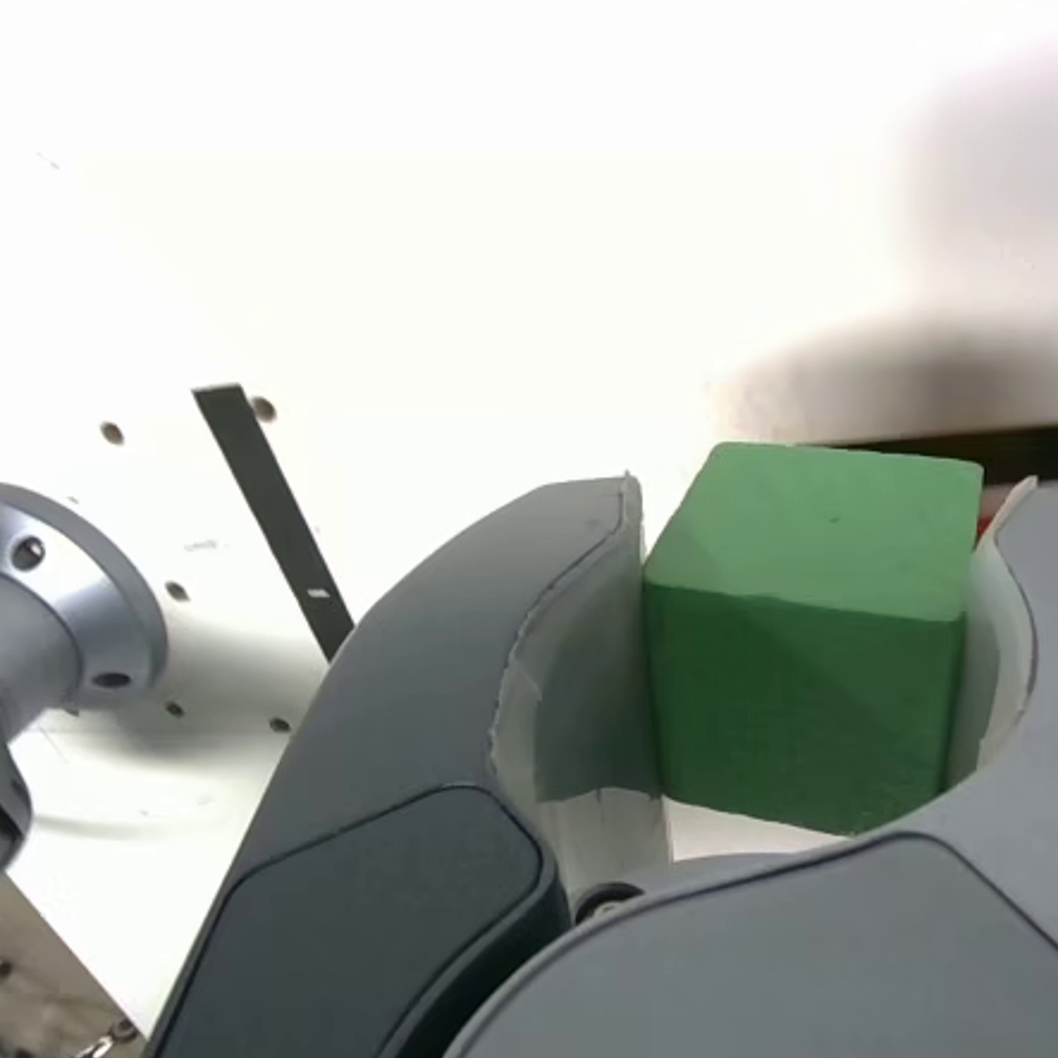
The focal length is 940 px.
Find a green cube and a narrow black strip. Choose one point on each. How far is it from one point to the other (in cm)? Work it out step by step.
Green cube: at (808, 571), depth: about 11.3 cm
Narrow black strip: at (225, 404), depth: about 30.2 cm
Gap across the image: about 16.5 cm
Depth gap = 30.2 - 11.3 = 18.9 cm
Distance = sqrt(gap across the image^2 + depth gap^2) = sqrt(16.5^2 + 18.9^2) = 25.1 cm
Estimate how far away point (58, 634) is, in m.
0.34
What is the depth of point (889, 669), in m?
0.11
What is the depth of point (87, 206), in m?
0.27
